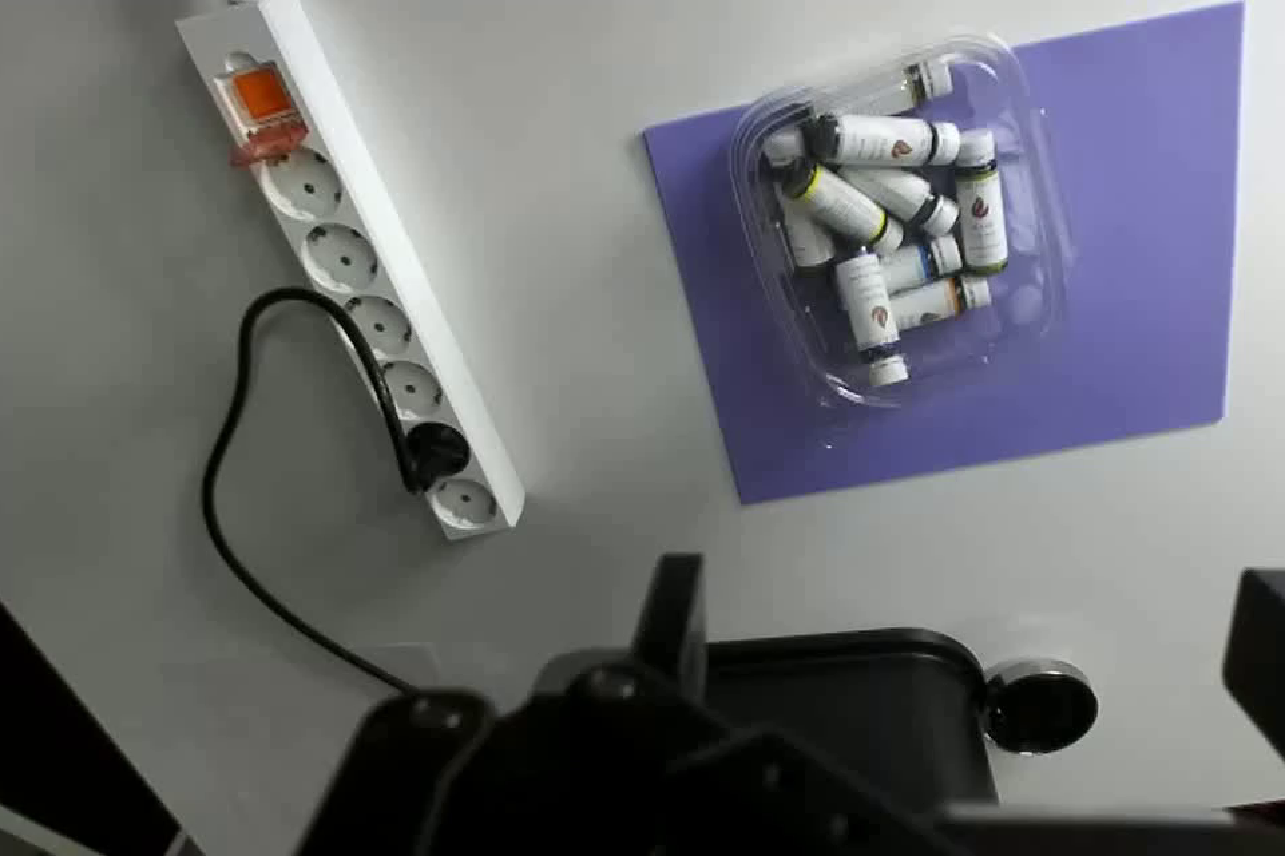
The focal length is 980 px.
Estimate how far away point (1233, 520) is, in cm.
70.1
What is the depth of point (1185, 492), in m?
0.687
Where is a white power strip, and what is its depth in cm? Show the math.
Location: (322, 185)
Edge pixels: (317, 288), (409, 242)
Size in the image = sqrt((409 - 317)^2 + (288 - 242)^2) = 103 px
Real size ≈ 5.6 cm
Depth = focal length * real size / size in the image = 980 * 5.6 / 103 = 53.3 cm
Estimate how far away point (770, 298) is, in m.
0.597
